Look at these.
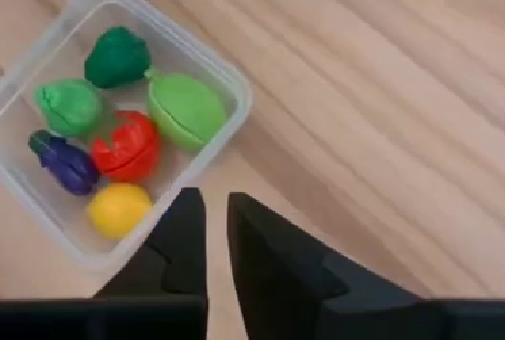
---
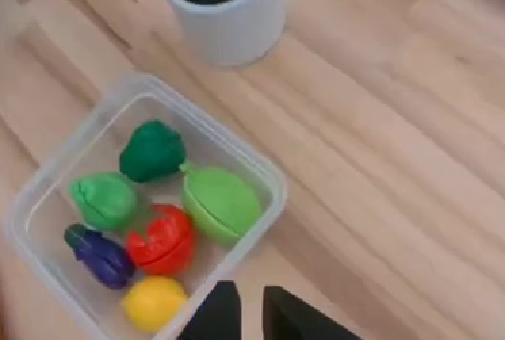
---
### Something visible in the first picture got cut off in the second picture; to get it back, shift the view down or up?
down

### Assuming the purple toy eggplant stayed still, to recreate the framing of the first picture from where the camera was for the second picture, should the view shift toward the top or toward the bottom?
toward the bottom

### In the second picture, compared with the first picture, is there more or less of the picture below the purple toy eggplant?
less

